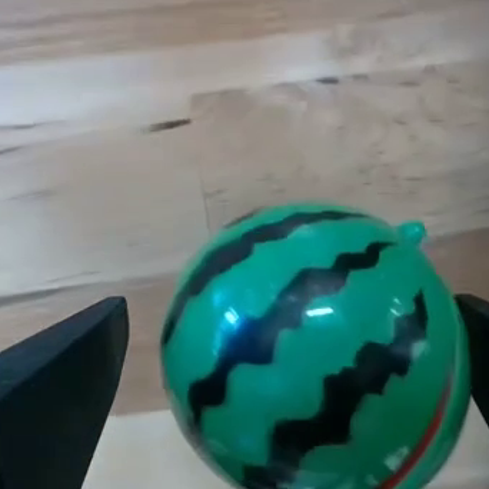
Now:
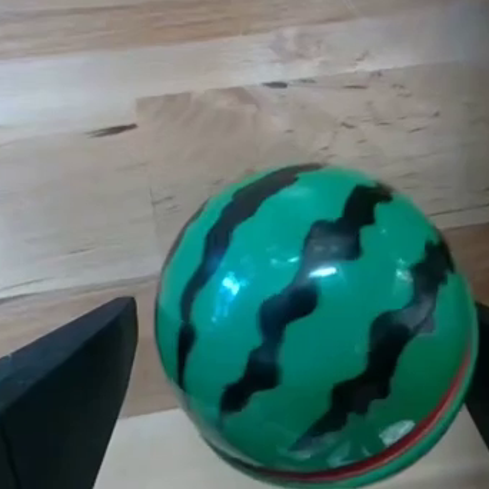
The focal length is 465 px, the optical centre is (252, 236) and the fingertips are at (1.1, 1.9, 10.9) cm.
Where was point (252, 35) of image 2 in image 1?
[307, 31]
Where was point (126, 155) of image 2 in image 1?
[180, 149]
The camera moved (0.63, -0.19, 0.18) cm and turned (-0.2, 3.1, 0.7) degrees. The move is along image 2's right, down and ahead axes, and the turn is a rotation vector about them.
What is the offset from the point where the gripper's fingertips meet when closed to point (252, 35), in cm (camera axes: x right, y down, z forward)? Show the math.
Match in image 1: (307, 31)
Lens distortion: small
With the camera's turn undone = (307, 31) rotated by (0.2, -3.1, -0.7) degrees = (279, 30)
Parallax in x = 279 - 252 = 27 px
Pixels from centre = 279 - 252 = 27 px
Depth = (focal length · move right - pixels from centre · move ahead) / parallax = (465 · 0.63 - 27 · 0.18) / 27 = (292.95 - 4.86) / 27 = 288.09 / 27 = 10.7 cm
Right of the camera = (x - centre x) · depth / focal length = (252 - 252) · 10.7 / 465 = 0.0 cm
Down from the camera = (y - centre y) · depth / focal length = (35 - 236) · 10.7 / 465 = -4.6 cm
Offset = (right, down, depth) - fingertips = (0.0, -4.6, 10.7) - (1.1, 1.9, 10.9) = (-1.1, -6.5, -0.2) cm
Between the fingers? no
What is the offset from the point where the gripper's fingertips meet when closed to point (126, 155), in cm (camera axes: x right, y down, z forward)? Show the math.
Match in image 1: (180, 149)
Lens distortion: small
With the camera's turn undone = (180, 149) rotated by (0.2, -3.1, -0.7) degrees = (153, 147)
Parallax in x = 153 - 126 = 27 px
Pixels from centre = 153 - 252 = -99 px
Depth = (focal length · move right - pixels from centre · move ahead) / parallax = (465 · 0.63 - (-99) · 0.18) / 27 = (292.95 - (-17.82)) / 27 = 310.77 / 27 = 11.5 cm
Right of the camera = (x - centre x) · depth / focal length = (126 - 252) · 11.5 / 465 = -3.1 cm
Down from the camera = (y - centre y) · depth / focal length = (155 - 236) · 11.5 / 465 = -2.0 cm
Offset = (right, down, depth) - fingertips = (-3.1, -2.0, 11.5) - (1.1, 1.9, 10.9) = (-4.2, -3.9, 0.6) cm
Between the fingers? no
